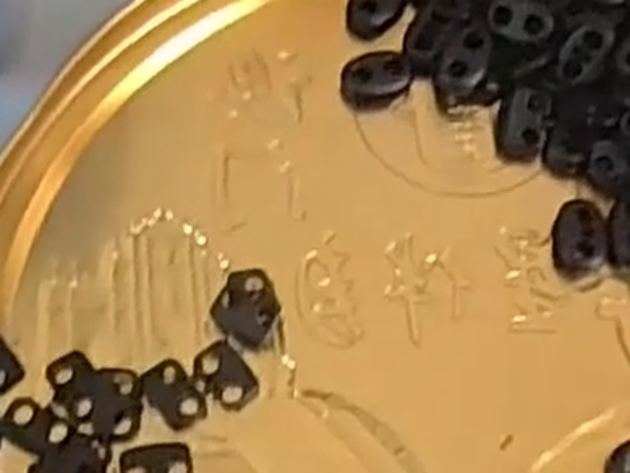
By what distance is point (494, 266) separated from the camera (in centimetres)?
31.8

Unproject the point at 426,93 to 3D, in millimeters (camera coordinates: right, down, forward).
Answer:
(34, -44, 343)

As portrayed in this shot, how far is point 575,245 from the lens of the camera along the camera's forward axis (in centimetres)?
31.9

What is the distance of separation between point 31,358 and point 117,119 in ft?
0.248

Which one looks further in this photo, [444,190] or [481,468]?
[444,190]

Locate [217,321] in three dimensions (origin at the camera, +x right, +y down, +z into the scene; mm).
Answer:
(-26, 23, 309)

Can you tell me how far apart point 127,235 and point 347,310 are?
0.217 feet

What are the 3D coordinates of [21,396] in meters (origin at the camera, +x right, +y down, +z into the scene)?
(-0.077, 0.042, 0.300)

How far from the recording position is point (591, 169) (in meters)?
0.325

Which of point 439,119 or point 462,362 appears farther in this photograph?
point 439,119

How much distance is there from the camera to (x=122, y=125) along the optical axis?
1.094 ft

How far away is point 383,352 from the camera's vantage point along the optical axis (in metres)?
0.310

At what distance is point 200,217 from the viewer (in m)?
0.324

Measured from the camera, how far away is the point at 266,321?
1.014ft

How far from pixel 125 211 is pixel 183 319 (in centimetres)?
3.8

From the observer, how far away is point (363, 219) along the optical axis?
323 millimetres

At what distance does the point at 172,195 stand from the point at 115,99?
0.034 m

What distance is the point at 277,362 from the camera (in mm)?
305

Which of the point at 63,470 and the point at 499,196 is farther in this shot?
the point at 499,196

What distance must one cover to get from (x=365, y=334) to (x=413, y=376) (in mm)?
18
